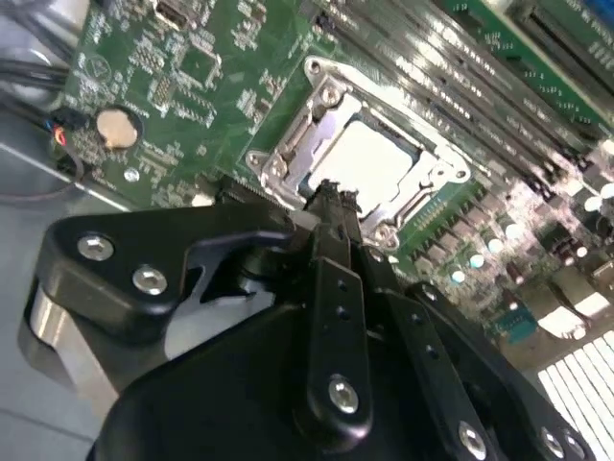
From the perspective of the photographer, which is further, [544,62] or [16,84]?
[16,84]

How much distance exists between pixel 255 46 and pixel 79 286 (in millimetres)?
141

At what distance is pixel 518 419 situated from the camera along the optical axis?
0.08 m

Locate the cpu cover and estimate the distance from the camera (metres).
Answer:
(289, 145), 0.189 metres

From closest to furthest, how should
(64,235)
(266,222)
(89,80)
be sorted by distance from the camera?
(64,235) → (266,222) → (89,80)

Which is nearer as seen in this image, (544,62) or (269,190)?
(544,62)

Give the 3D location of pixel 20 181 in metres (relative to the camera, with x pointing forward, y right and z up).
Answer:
(0.186, -0.140, 0.023)

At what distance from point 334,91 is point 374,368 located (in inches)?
5.17

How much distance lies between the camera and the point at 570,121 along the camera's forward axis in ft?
0.59

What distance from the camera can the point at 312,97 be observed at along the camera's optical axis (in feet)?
0.58

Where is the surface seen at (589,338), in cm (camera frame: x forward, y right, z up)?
(21.6, 16.3, -6.3)

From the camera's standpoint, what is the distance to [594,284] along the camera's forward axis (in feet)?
0.70

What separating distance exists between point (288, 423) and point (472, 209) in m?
0.18

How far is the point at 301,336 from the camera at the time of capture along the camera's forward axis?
7.6cm

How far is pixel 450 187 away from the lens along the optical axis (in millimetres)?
205

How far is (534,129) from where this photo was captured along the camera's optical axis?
0.18m

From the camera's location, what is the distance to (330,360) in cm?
6.8

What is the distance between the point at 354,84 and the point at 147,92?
10.0 cm
